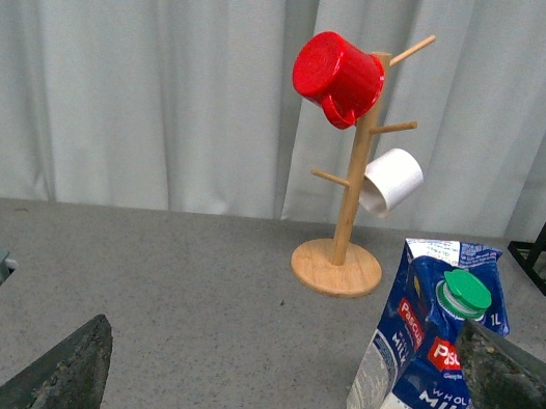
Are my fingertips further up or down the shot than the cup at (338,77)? The fingertips are further down in the shot.
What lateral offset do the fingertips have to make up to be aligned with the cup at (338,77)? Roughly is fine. Just about 8 centimetres right.
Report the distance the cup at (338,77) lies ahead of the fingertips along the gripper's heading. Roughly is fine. About 35 centimetres, forward only.
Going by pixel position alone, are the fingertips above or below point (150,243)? In the frame, the fingertips are below point (150,243).
